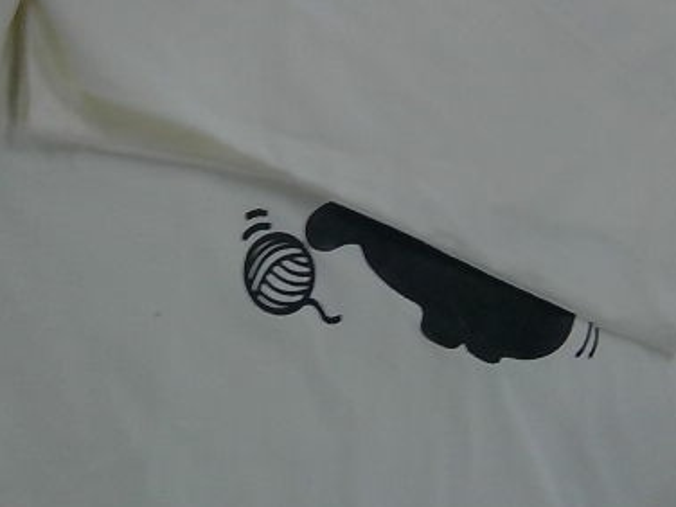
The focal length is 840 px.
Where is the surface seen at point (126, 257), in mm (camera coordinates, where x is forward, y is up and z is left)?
(285, -1, 72)

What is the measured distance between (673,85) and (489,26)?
12.8cm

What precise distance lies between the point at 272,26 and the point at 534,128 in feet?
0.452

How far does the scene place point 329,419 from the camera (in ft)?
1.077

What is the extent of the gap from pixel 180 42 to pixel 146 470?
0.487ft

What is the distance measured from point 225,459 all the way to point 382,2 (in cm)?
18.8

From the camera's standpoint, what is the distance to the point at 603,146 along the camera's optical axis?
0.404 meters

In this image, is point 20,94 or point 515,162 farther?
point 515,162

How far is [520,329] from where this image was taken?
1.243ft

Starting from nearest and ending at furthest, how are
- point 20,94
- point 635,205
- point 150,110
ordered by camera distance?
point 20,94 < point 150,110 < point 635,205

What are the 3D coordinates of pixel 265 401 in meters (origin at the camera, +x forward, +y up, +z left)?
(0.314, -0.055, 0.027)

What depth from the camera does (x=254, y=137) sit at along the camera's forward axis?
30.8 cm

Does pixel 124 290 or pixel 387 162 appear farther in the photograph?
pixel 387 162

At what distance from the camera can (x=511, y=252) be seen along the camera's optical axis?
1.221 feet

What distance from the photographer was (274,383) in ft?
1.036

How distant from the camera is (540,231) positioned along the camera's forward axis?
38.1 centimetres

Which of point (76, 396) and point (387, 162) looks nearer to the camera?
point (76, 396)

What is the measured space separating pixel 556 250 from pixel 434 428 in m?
0.101

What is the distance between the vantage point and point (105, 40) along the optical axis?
27.2cm

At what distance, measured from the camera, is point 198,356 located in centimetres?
30.0

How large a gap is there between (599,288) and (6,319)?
266 mm

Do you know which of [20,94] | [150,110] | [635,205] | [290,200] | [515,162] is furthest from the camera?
[635,205]

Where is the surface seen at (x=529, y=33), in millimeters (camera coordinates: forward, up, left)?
(380, 101, -88)
